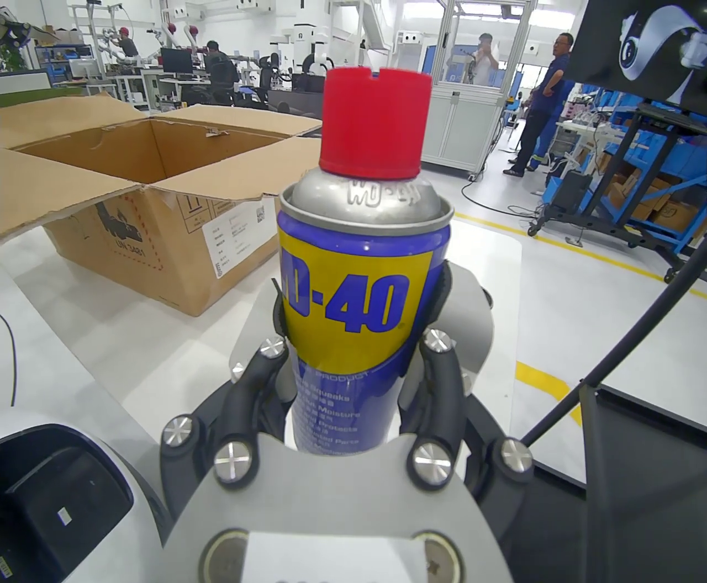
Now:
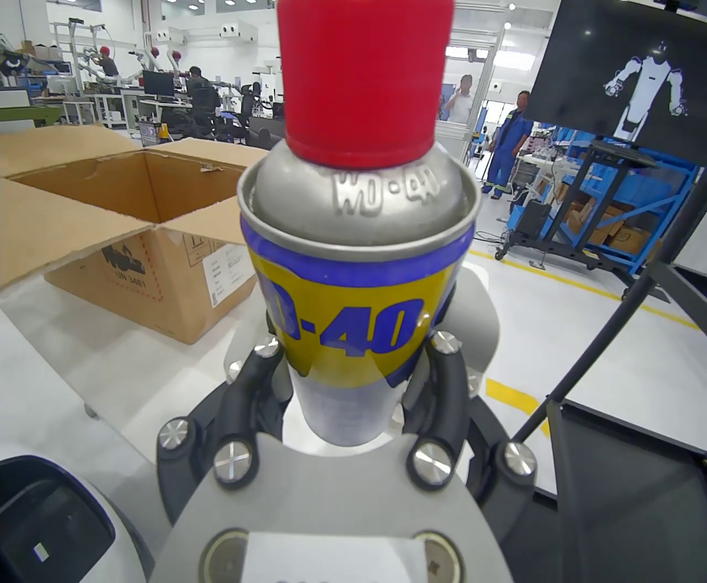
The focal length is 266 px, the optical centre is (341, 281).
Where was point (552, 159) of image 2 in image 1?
[595, 125]
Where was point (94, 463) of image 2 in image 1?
[123, 430]
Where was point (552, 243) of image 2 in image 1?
[591, 218]
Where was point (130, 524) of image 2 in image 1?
[148, 489]
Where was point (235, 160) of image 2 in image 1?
[242, 123]
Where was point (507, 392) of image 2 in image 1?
[535, 375]
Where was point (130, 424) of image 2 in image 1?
[130, 395]
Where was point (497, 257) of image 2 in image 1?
[530, 233]
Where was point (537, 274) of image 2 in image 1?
[573, 252]
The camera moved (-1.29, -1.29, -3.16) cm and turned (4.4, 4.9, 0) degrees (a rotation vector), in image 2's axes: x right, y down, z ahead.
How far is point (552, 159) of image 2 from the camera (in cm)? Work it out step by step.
In image 1: (595, 125)
Lens distortion: too large to triangulate
Depth by eye ≈ 231.3 cm
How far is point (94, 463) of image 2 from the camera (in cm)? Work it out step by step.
In image 1: (123, 430)
Lens distortion: too large to triangulate
Depth by eye ≈ 71.5 cm
